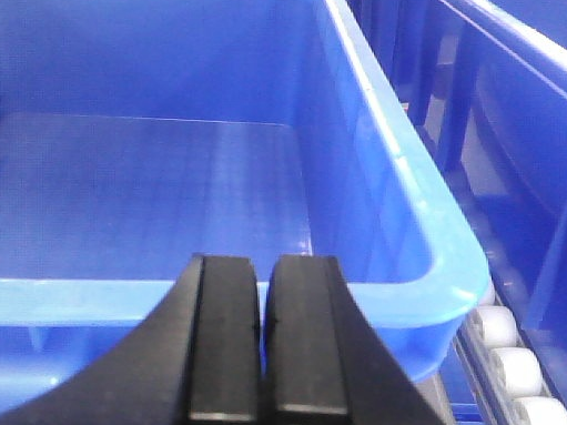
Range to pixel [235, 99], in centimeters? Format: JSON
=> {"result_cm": 52.9}
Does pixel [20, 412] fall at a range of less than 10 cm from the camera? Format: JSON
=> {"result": true}
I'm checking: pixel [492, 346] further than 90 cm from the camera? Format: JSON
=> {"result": false}
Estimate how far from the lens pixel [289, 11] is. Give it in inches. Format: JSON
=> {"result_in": 18.8}
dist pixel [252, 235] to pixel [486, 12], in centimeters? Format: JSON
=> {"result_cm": 22.8}
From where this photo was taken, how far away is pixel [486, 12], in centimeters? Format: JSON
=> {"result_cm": 38.4}
